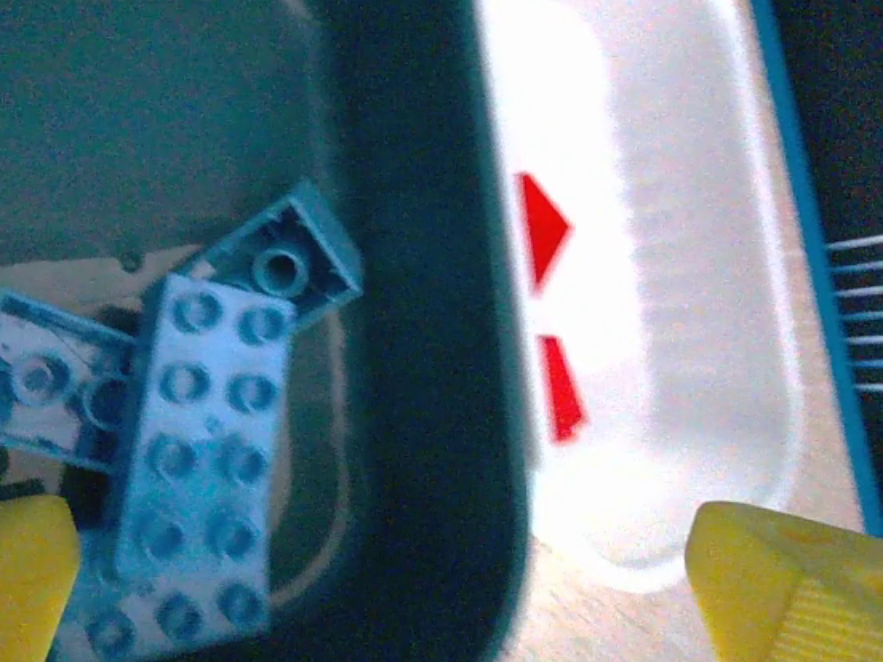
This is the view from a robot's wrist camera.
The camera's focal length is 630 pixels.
Toward which side edge of the image should the teal bin @ (x=99, y=88) be moved to line up with the gripper?
right
Does the blue brick @ (x=39, y=387) appear to the right of the jaws?
no
The teal bin @ (x=99, y=88) won't move. To reach it, does the blue brick @ (x=39, y=387) go up or down in the image?
up
Is the gripper's fingertip position past the teal bin @ (x=99, y=88) after moving 0.078 m forward?
no
